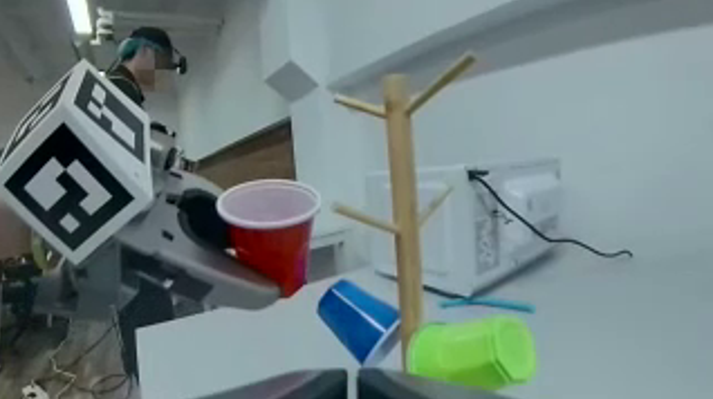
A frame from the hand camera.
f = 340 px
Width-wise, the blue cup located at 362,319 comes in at 55 mm.
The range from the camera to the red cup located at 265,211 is 262 mm.
